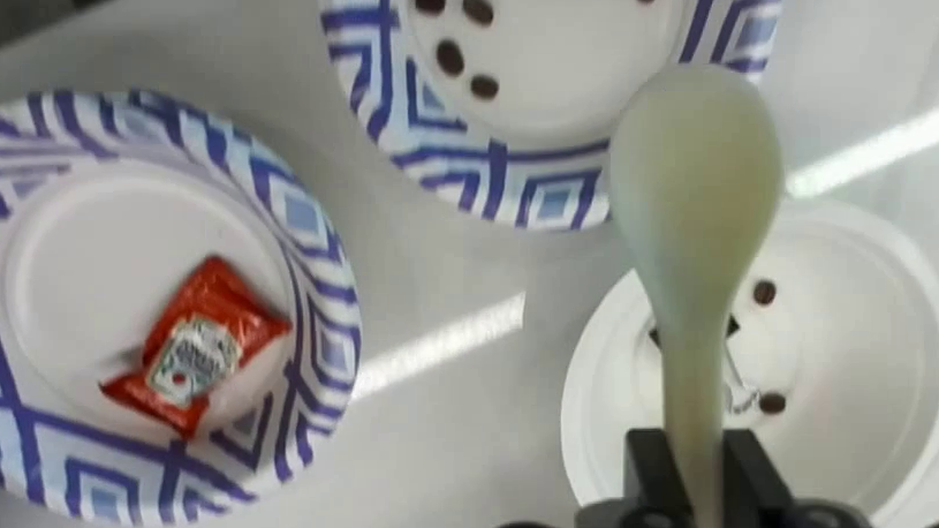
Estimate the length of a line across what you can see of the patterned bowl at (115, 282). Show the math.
Real size ≈ 14.9 cm
Edges: (112, 95), (119, 524)
Size in pixels = √((119 − 112)² + (524 − 95)²) = 429 px
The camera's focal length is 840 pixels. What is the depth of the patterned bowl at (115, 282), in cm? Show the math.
Depth = focal length × real size / size in pixels = 840 × 14.9 / 429 = 29.2 cm
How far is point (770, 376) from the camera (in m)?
0.360
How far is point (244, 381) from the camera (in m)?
0.323
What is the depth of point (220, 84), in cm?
29.2
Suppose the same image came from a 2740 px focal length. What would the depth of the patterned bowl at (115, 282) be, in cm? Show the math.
Depth = focal length × real size / size in pixels = 2740 × 14.9 / 429 = 95.2 cm
